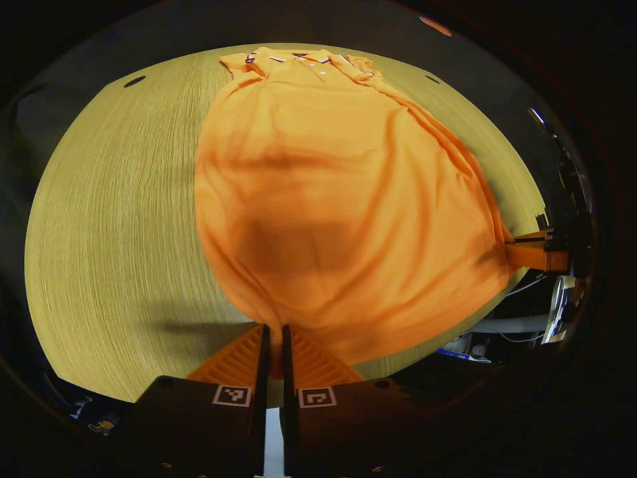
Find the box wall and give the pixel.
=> This photo doesn't show any box wall.
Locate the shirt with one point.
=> (330, 199)
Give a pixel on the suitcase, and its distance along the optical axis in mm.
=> I can't spot any suitcase.
